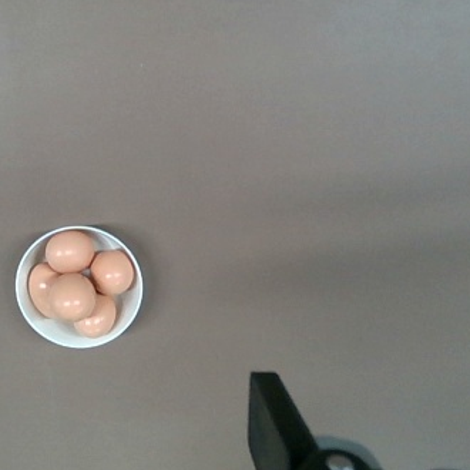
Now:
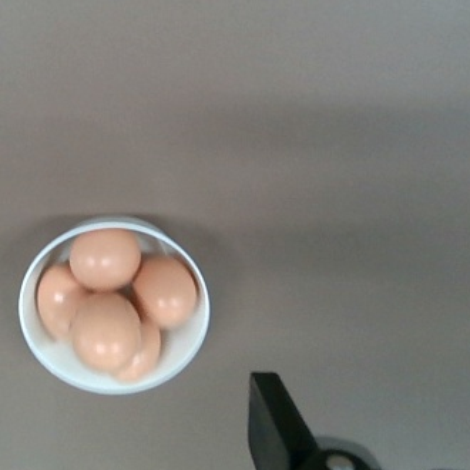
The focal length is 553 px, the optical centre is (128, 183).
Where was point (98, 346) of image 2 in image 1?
[65, 302]
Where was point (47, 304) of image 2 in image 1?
[36, 291]
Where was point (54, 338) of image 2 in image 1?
[43, 314]
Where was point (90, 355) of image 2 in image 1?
[61, 310]
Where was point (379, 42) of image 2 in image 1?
[230, 93]
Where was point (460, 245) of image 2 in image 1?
[317, 221]
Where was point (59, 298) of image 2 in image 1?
[43, 286]
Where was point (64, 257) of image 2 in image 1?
[44, 255]
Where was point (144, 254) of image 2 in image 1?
[98, 250]
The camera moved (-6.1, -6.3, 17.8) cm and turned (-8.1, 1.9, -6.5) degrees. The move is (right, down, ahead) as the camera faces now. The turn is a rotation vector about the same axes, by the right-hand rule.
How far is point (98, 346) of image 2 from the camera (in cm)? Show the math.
Match in image 1: (65, 302)
Lens distortion: small
Corrected for the turn = (65, 302) rotated by (8.1, -1.9, 6.5) degrees = (39, 214)
Disparity in y = 214 − 346 = -132 px
Pixels from centre = 214 − 183 = 31 px
Depth = (focal length × move down − pixels from centre × move ahead) / disparity = (553 × (-6.3) − 31 × 17.8) / (-132) = (-3483.9 − 551.8) / (-132) = -4035.7 / (-132) = 30.6 cm
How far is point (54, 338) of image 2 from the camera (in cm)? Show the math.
Match in image 1: (43, 314)
Lens distortion: small
Corrected for the turn = (43, 314) rotated by (8.1, -1.9, 6.5) degrees = (16, 223)
Disparity in y = 223 − 338 = -115 px
Pixels from centre = 223 − 183 = 40 px
Depth = (focal length × move down − pixels from centre × move ahead) / disparity = (553 × (-6.3) − 40 × 17.8) / (-115) = (-3483.9 − 712) / (-115) = -4195.9 / (-115) = 36.5 cm
